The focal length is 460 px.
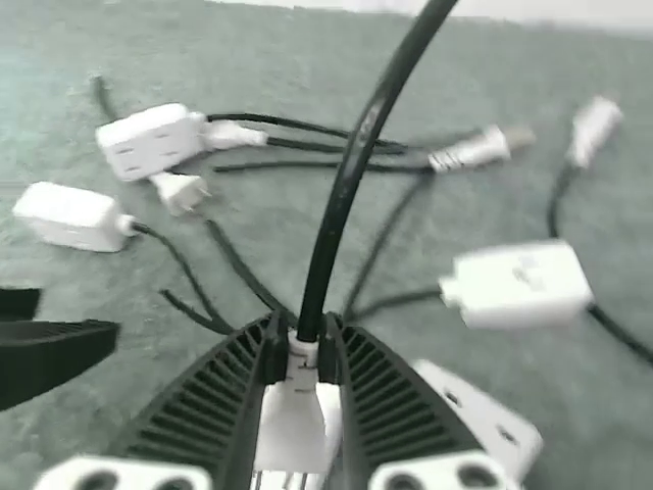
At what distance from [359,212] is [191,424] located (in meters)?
0.17

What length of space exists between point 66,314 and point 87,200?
5.6cm

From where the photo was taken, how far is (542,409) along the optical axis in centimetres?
18.0

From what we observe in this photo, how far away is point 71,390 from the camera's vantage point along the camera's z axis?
201 millimetres

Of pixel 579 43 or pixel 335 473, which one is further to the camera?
pixel 579 43

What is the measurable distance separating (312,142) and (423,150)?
0.219 feet

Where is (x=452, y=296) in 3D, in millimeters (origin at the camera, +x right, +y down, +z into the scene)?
(50, 22, 198)

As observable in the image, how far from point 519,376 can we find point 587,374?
27 millimetres

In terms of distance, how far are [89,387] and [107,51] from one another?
0.27 m

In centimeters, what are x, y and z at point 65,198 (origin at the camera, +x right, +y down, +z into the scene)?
(-13.4, -2.3, 22.9)

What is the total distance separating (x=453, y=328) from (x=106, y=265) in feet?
0.57

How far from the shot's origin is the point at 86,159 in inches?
11.21

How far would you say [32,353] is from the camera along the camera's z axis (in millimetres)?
135

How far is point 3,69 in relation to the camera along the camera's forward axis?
1.156 ft

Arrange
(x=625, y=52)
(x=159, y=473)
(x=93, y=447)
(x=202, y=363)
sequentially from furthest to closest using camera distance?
(x=625, y=52), (x=93, y=447), (x=202, y=363), (x=159, y=473)

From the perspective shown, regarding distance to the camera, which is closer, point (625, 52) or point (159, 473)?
point (159, 473)

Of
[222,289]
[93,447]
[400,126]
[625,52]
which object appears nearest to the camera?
[93,447]

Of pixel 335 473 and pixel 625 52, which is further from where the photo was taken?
pixel 625 52

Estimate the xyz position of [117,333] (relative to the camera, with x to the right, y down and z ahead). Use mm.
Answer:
(-82, 33, 172)

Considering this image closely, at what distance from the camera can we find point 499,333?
0.654 feet

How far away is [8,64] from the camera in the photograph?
1.171 ft

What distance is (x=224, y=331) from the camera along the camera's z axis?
0.21m

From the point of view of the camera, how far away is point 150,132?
0.834ft
